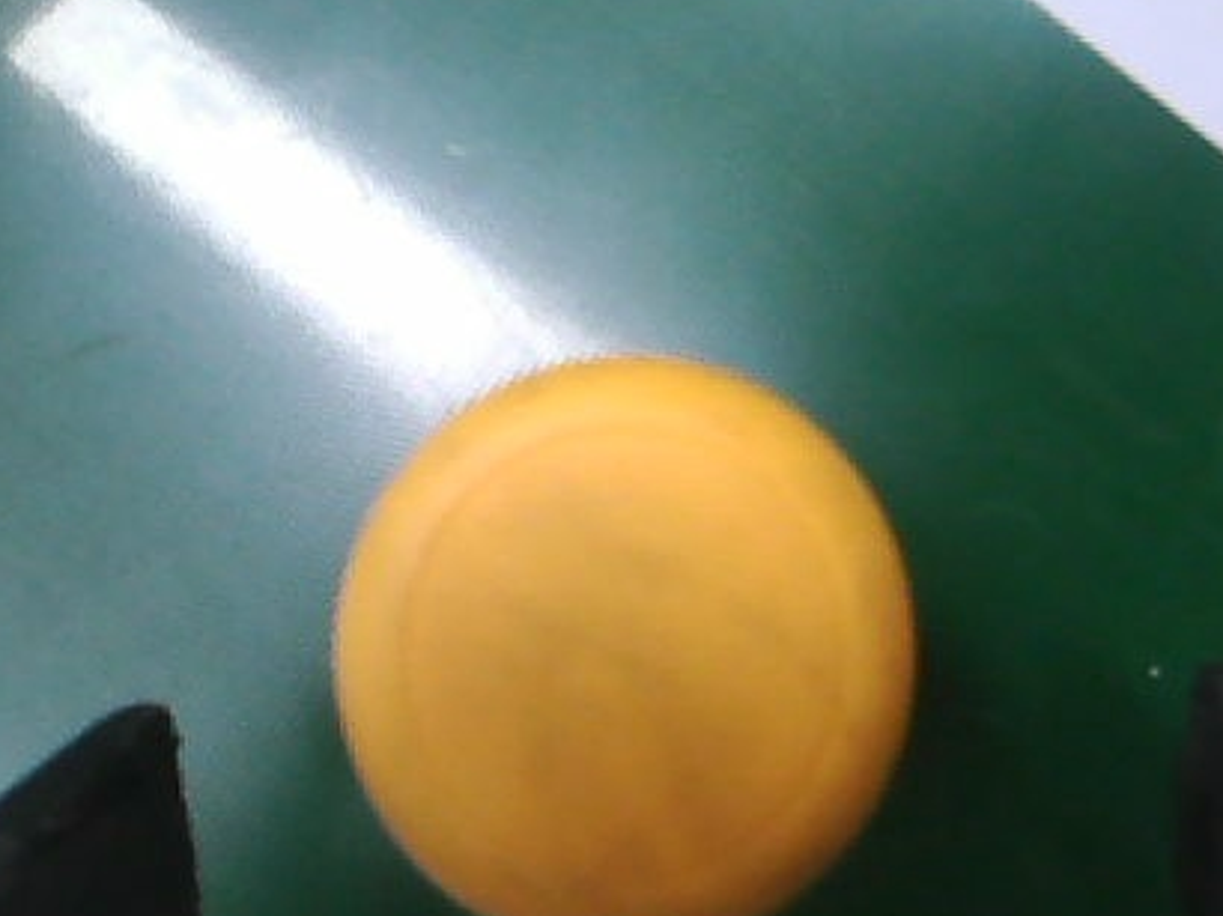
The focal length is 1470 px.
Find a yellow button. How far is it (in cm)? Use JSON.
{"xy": [624, 616], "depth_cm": 11.1}
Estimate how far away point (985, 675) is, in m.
0.167
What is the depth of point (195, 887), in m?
0.114
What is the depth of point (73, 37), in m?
0.173
